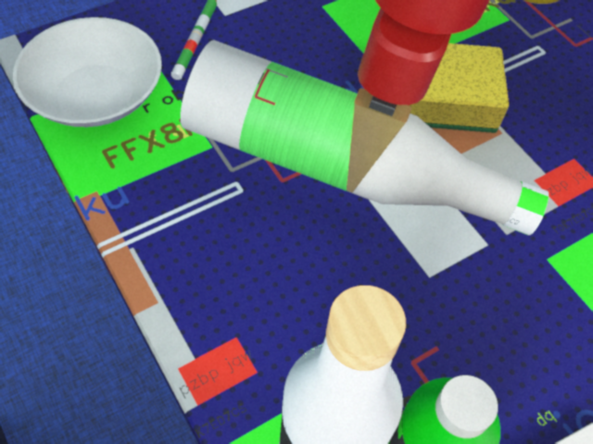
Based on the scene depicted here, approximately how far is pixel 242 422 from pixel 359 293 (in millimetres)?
237

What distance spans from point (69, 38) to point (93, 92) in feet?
0.185

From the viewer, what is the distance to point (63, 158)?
0.598 m

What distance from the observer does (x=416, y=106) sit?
2.007ft

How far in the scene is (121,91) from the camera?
2.087 ft

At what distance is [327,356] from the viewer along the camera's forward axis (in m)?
0.296

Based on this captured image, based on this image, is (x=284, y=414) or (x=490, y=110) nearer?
(x=284, y=414)

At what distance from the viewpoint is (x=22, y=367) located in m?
1.313

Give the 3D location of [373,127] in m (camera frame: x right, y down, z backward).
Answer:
(0.041, -0.050, -0.372)

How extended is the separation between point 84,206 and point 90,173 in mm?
33

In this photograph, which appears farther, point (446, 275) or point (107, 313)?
point (107, 313)

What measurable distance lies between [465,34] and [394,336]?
50.3 cm

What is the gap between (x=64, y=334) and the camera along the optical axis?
1.352 metres

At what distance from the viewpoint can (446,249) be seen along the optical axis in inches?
22.34

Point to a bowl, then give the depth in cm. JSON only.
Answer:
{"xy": [87, 71], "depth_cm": 64.7}

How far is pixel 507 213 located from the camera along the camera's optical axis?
17.18 inches

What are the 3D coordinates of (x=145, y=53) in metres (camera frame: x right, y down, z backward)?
(-0.135, -0.152, -0.636)
